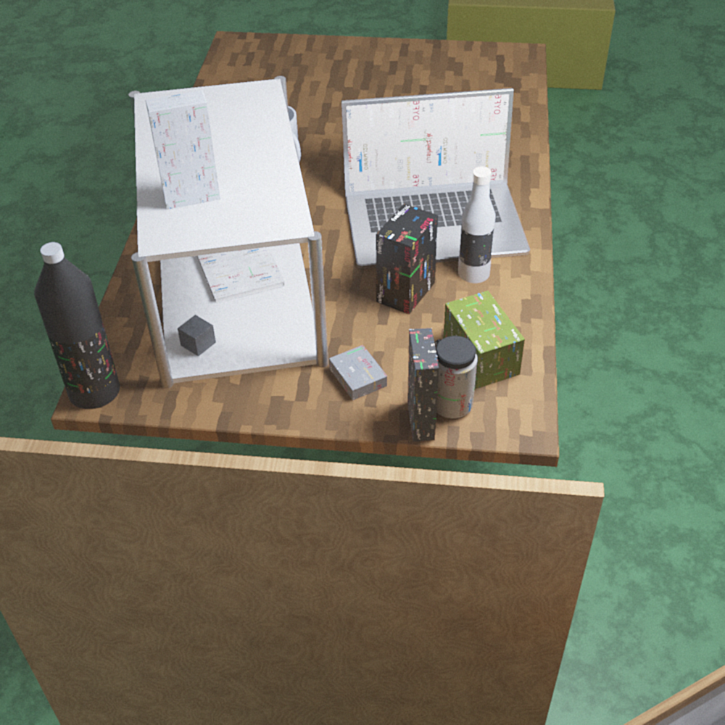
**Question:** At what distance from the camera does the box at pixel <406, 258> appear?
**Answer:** Approx. 1.76 metres

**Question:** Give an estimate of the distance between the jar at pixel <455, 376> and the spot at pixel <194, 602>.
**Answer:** Approx. 0.52 metres

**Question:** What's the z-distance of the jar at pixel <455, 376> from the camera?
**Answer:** Approx. 1.59 metres

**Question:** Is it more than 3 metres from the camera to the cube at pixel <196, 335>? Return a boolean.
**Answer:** False

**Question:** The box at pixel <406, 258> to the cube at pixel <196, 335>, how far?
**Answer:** Approx. 0.39 metres

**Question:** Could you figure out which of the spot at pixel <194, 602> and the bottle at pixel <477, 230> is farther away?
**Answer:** The bottle at pixel <477, 230>

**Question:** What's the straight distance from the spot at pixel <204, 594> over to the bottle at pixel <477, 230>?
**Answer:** Approx. 0.80 metres

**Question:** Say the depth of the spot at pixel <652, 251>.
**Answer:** Approx. 2.95 metres

